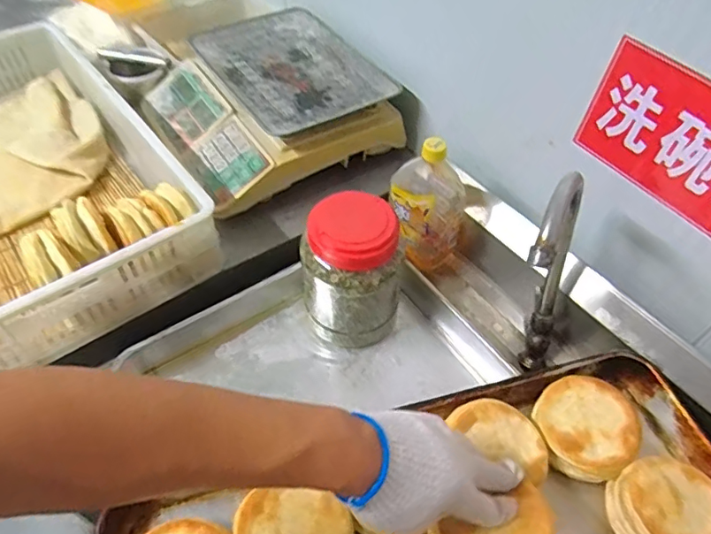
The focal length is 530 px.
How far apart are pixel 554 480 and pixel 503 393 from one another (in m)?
0.102

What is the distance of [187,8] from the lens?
130.6cm

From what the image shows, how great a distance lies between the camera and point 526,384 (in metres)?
0.608

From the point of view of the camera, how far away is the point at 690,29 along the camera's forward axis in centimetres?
83.3

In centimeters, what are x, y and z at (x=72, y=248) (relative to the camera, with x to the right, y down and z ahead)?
(-34.6, -2.2, 64.7)

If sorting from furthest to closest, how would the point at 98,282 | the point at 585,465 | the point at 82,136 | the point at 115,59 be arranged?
the point at 115,59 > the point at 82,136 > the point at 98,282 > the point at 585,465

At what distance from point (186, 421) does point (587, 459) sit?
428 millimetres

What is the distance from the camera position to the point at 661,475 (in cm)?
53.6

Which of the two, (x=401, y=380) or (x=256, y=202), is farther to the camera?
(x=256, y=202)

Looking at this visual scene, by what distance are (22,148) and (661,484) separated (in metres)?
1.012

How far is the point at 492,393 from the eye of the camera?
0.589m

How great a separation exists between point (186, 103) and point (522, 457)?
79.4cm

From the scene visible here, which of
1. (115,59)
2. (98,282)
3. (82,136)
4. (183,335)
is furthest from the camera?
(115,59)

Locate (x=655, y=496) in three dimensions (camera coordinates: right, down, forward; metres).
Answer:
(0.293, 0.224, 0.516)

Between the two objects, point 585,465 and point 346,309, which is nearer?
point 585,465

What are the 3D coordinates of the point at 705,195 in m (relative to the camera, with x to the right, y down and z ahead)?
(0.380, -0.077, 0.575)

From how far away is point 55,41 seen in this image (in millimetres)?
1031

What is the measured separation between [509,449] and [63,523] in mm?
1251

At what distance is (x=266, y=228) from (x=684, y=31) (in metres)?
0.734

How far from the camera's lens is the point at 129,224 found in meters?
0.681

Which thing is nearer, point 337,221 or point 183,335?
point 337,221

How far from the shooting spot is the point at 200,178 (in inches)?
33.34

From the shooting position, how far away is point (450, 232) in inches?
30.76
